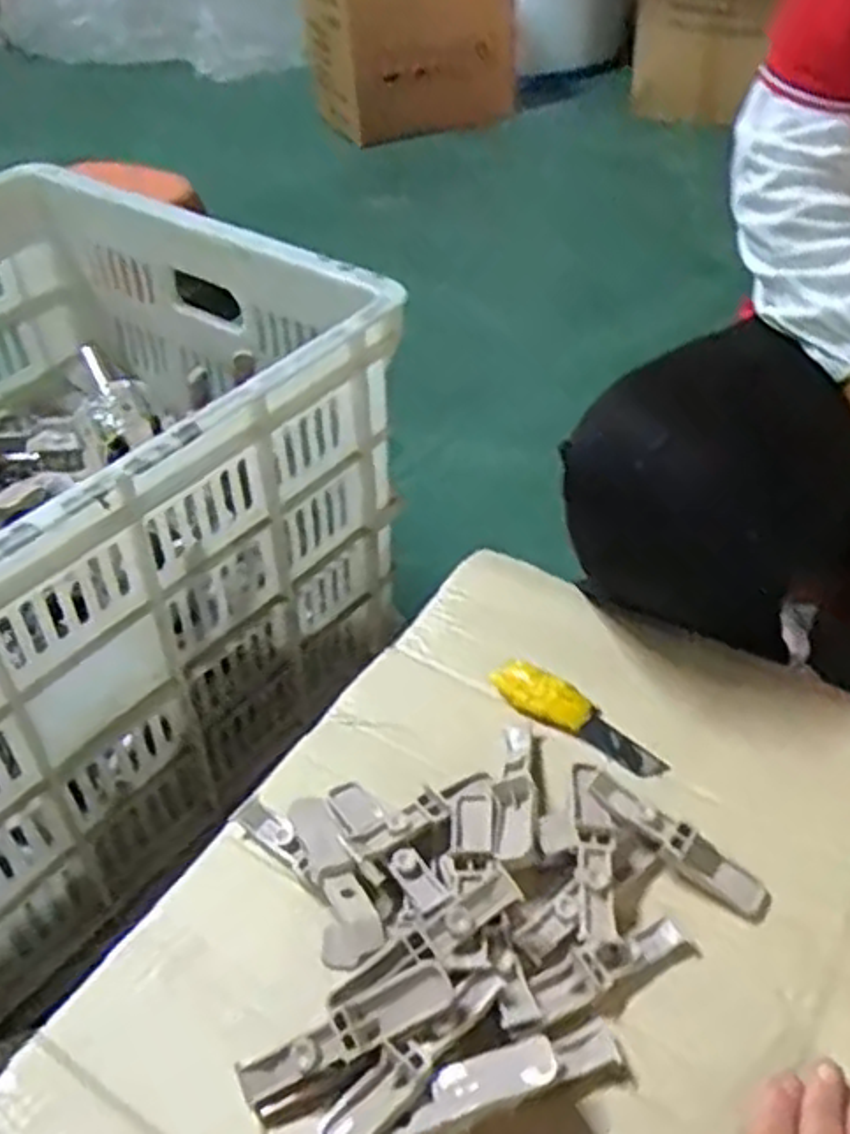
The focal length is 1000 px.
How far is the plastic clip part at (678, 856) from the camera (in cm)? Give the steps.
Edge pixels: (591, 775), (765, 916)
Actual size across the line of sight: about 11.3 cm
Apparent size = sqrt((765 - 591)^2 + (916 - 775)^2) = 224 px
Depth = focal length * actual size / apparent size = 1000 * 11.3 / 224 = 50.4 cm
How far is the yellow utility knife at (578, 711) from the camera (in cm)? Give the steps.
Edge pixels: (493, 673), (668, 767)
Actual size across the line of sight: about 11.6 cm
Apparent size = sqrt((668 - 493)^2 + (767 - 673)^2) = 199 px
Depth = focal length * actual size / apparent size = 1000 * 11.6 / 199 = 58.3 cm
